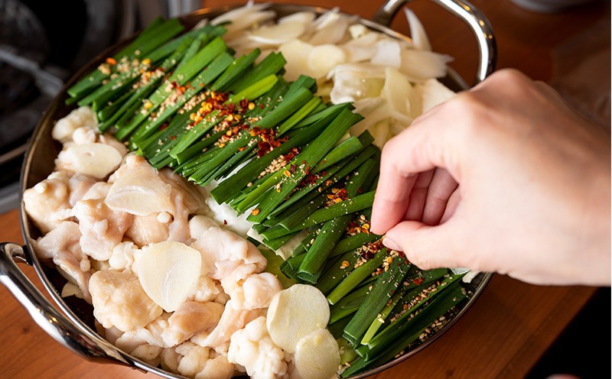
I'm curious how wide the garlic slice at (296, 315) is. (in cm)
2.3
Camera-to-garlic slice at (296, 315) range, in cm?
36.7
